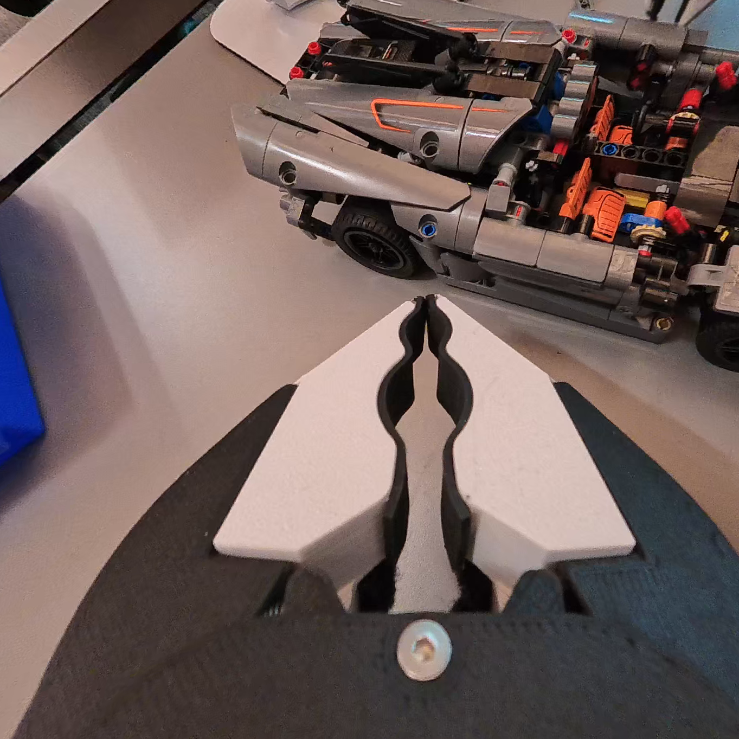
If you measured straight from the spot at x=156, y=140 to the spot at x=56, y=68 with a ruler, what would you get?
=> 15.8 centimetres
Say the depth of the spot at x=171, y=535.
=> 7.1 centimetres
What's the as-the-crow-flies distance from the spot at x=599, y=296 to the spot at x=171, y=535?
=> 15.0 centimetres
